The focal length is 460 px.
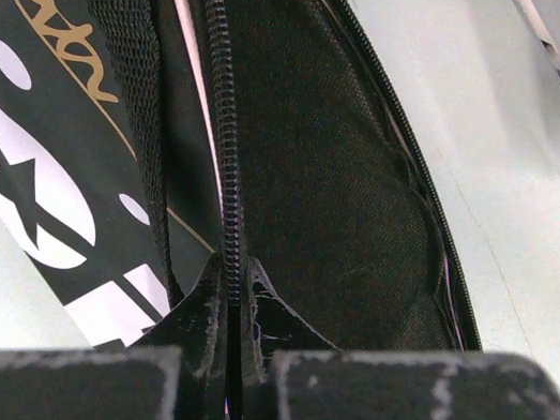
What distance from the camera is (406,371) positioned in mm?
34

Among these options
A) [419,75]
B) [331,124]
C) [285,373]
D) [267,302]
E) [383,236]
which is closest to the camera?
[285,373]

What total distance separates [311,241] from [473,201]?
0.141 meters

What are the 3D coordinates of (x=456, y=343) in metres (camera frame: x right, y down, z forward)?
(0.115, 0.087, 0.310)

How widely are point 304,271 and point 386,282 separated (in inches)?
2.33

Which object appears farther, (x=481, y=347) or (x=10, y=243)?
(x=481, y=347)

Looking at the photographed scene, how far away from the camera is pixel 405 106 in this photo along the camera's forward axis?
12.42 inches

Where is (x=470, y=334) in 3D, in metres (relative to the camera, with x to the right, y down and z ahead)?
(0.126, 0.083, 0.315)

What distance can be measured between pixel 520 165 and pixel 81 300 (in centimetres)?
30.5

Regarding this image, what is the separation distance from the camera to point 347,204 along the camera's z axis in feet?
0.853

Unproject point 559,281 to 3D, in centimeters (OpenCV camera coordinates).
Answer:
(20.0, 5.1, 34.4)

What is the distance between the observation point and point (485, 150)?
33.0 centimetres

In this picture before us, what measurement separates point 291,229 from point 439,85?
160 mm

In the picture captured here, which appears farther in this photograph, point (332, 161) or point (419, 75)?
point (419, 75)

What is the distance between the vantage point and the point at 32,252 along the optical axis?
0.246m

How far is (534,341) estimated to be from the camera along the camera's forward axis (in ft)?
1.113

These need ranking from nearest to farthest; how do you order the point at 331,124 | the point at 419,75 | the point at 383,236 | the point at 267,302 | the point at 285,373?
the point at 285,373 < the point at 267,302 < the point at 331,124 < the point at 383,236 < the point at 419,75

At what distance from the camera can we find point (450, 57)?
1.062 ft

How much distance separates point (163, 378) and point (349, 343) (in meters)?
0.251

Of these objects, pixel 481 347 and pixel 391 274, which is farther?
pixel 481 347

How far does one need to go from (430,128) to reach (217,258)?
0.763ft

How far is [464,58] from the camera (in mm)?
327

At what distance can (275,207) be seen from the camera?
0.240 metres
